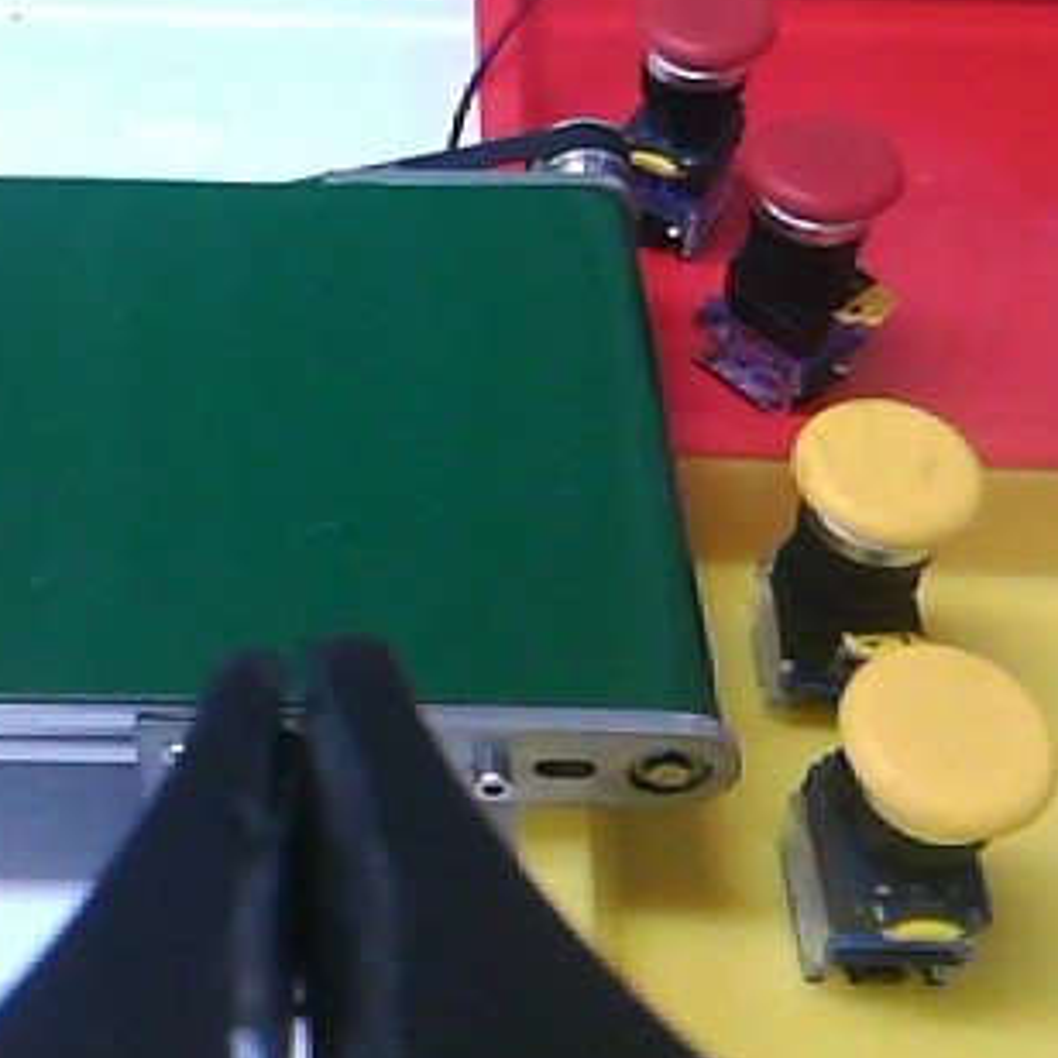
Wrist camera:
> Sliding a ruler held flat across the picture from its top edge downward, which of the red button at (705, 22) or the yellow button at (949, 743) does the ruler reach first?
the red button
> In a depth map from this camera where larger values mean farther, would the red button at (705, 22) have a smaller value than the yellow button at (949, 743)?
no
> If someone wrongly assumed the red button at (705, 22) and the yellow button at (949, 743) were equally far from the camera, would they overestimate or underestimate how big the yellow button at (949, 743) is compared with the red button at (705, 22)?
overestimate
